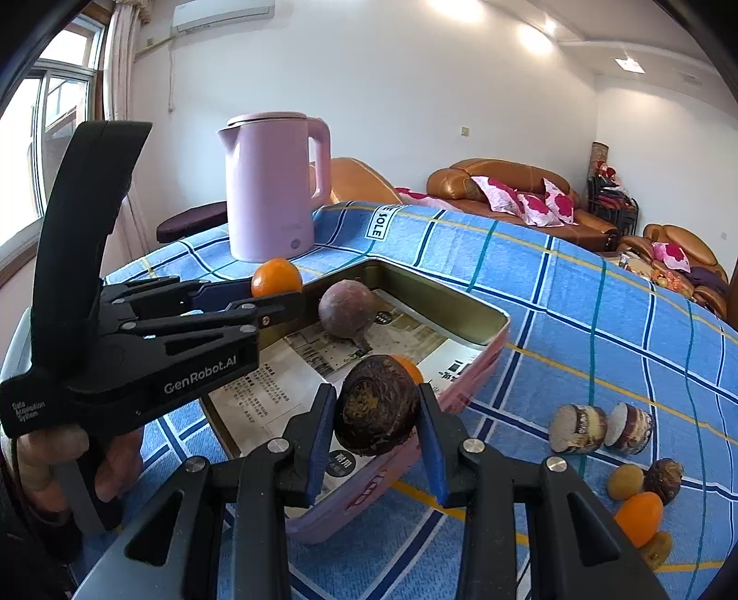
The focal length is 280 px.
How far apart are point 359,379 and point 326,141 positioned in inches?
17.29

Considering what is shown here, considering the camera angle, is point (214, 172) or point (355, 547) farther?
point (214, 172)

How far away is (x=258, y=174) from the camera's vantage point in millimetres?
319

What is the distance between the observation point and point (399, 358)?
11.8cm

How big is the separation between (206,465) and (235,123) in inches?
15.58

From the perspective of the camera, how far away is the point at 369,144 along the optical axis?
2.00m

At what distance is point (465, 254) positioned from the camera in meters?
0.33

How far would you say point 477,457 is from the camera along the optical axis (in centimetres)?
6.8

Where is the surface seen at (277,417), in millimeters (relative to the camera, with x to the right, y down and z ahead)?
(-63, 67, 175)

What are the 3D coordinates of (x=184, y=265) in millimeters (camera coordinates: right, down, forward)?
(-286, -80, 358)

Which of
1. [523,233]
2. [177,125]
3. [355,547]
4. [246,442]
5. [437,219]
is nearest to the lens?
[355,547]

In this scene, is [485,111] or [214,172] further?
[485,111]

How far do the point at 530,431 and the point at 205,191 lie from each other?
2.30m

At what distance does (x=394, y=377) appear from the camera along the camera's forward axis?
0.11 meters

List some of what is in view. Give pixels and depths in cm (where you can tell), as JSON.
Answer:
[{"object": "small taro", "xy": [664, 478]}, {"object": "dark brown taro", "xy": [376, 406], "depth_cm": 10.2}]

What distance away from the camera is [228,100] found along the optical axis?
1396mm

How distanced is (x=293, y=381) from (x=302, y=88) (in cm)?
227.6

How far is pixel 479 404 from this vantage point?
0.18m
